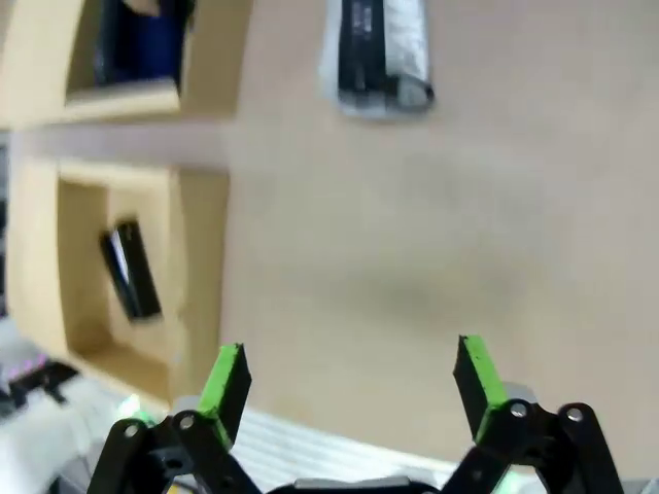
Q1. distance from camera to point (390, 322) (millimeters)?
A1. 342 mm

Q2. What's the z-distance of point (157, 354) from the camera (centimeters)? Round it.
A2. 43 cm

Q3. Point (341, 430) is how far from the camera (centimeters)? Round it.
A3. 38 cm

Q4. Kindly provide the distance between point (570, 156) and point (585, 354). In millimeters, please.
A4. 185 mm

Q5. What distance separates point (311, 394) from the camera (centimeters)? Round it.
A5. 38 cm

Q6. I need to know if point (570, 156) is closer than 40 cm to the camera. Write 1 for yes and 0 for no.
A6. 1

